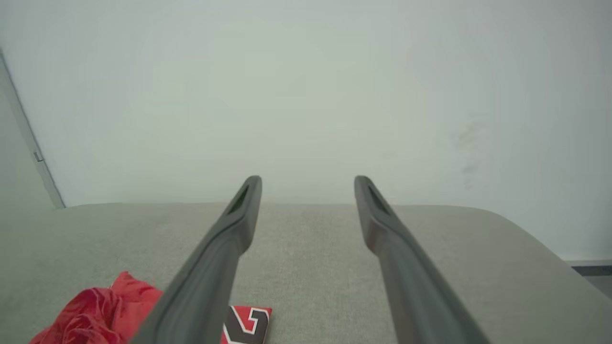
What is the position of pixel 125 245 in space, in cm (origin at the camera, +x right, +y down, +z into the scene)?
(-31.1, 13.5, 39.9)

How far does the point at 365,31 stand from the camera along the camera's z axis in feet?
1.815

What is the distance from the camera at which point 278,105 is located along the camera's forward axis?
0.637 metres

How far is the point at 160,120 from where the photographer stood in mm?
700

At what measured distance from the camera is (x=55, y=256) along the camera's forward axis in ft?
1.230

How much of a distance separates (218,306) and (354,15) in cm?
64.2

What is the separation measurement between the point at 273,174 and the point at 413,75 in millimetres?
452

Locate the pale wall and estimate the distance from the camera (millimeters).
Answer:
(306, 96), 619 millimeters

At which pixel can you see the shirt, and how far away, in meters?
(96, 306), 0.231 meters

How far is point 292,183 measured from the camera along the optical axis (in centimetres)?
70.1

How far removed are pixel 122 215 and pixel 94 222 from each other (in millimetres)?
53

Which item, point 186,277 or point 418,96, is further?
point 418,96

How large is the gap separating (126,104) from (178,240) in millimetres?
540

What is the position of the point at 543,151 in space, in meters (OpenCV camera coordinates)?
(0.609, -0.042, 0.574)

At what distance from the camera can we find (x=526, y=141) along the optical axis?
57.4 centimetres

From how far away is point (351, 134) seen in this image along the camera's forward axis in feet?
2.083

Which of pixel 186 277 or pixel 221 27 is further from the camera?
pixel 221 27

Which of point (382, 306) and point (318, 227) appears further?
point (318, 227)

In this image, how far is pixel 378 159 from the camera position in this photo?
644 millimetres
